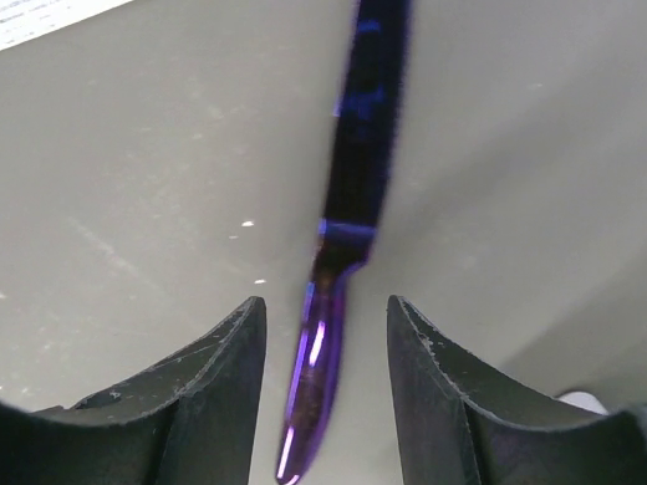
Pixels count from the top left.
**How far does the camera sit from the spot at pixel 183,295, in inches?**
6.7

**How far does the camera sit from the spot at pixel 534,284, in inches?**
6.6

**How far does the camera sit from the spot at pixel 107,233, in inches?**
6.4

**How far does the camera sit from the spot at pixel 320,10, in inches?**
5.5

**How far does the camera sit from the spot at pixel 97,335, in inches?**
7.0

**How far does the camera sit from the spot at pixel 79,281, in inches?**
6.7

